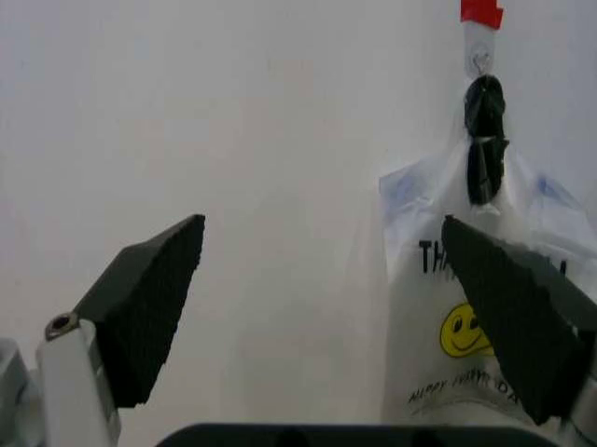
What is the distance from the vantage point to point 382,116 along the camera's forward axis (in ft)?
1.322

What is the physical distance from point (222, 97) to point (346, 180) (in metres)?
0.180

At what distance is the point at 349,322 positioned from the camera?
1.423 feet

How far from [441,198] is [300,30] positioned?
249 millimetres

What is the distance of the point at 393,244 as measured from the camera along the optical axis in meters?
0.359

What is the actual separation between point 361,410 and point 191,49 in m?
0.442

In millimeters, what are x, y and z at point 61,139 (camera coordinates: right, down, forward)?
(-292, -81, 368)

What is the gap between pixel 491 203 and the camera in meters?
0.406

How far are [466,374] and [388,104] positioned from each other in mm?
305

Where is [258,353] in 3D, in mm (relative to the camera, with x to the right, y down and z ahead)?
(-55, 135, 426)

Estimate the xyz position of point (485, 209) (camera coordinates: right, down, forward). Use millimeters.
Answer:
(255, -17, 408)

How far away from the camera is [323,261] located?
419 mm

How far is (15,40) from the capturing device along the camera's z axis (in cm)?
35.0

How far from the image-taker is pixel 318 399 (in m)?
0.444

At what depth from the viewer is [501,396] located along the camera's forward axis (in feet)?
1.397

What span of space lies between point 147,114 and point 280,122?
0.542ft

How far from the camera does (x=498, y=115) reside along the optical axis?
1.283 feet

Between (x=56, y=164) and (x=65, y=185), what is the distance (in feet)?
0.072
